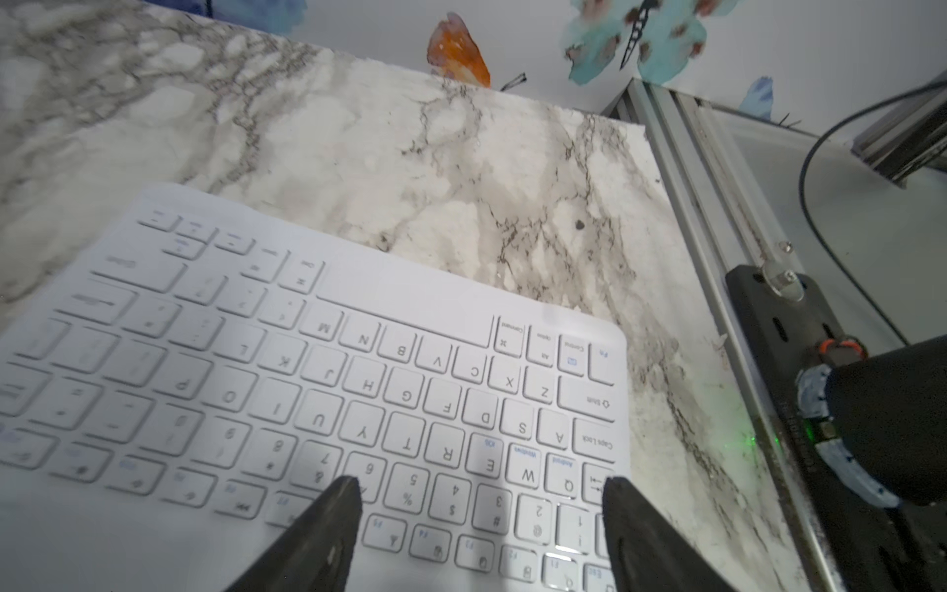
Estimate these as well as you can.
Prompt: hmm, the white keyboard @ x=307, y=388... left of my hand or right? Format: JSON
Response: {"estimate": "left"}

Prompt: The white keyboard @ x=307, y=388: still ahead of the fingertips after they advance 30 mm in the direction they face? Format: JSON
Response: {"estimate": true}

